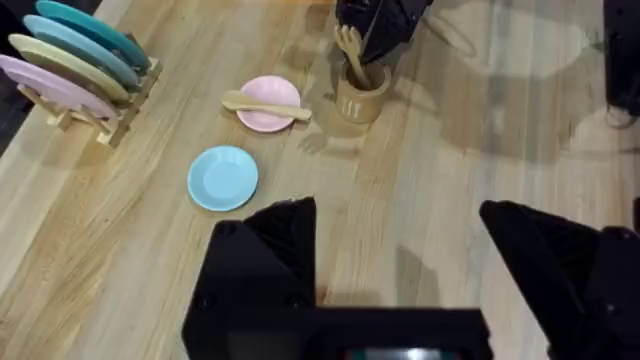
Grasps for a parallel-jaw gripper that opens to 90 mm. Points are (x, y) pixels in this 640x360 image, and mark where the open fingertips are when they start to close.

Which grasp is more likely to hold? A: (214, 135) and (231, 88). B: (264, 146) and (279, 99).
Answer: B

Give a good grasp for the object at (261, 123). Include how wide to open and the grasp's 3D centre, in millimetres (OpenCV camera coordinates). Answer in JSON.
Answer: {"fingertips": [[255, 140], [271, 101]], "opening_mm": 57, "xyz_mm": [-65, -77, 444]}

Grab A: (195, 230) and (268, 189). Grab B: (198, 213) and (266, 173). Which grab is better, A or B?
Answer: B

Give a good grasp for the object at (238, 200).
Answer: [[188, 199], [259, 160]]

